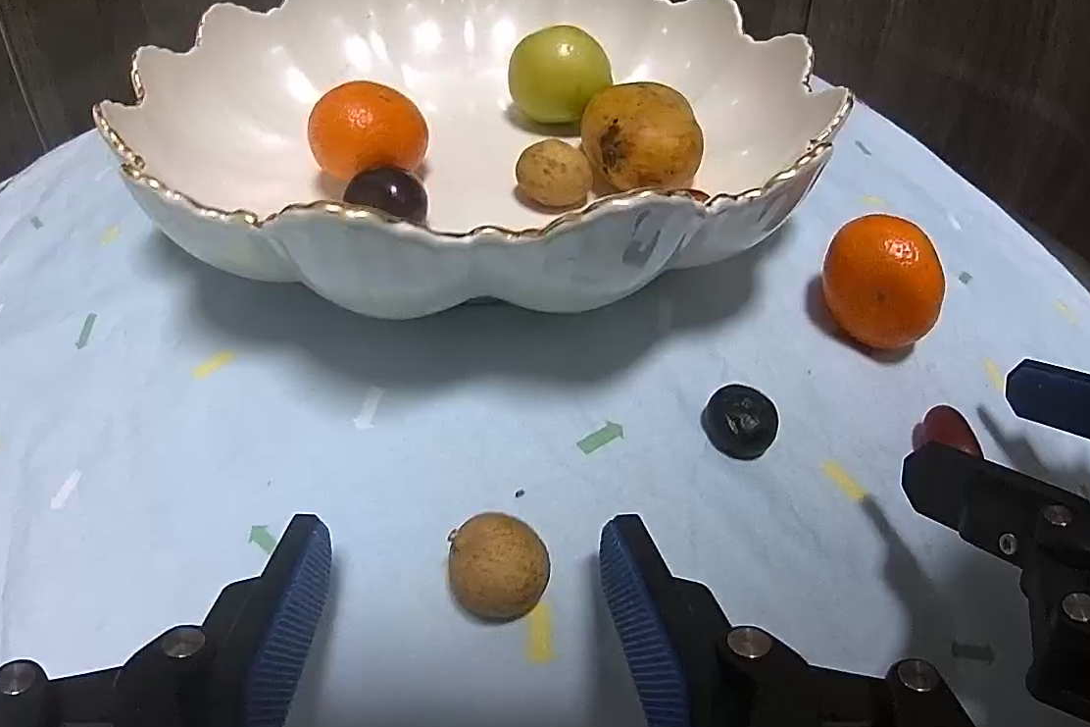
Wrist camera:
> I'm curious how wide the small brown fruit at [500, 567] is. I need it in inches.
0.9 inches
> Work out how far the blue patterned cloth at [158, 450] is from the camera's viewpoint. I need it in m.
0.157 meters
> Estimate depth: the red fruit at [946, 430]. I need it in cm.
13.4 centimeters
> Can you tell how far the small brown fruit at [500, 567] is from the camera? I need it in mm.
117 millimeters
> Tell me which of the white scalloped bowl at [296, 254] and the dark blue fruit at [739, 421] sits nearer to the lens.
the white scalloped bowl
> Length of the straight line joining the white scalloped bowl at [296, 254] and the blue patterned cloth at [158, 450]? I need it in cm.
7.7 centimeters
